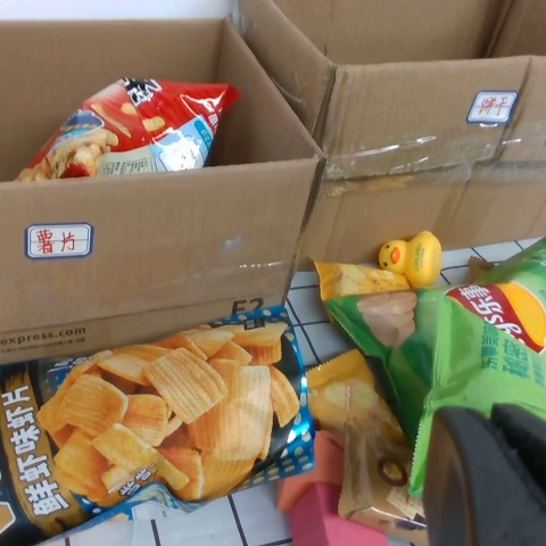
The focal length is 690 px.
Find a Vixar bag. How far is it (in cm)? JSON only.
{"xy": [139, 431], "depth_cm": 36.9}
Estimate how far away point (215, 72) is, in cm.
60.0
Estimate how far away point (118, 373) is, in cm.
40.7
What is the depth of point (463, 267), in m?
0.608
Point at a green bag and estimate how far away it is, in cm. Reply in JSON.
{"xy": [491, 330], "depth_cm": 39.8}
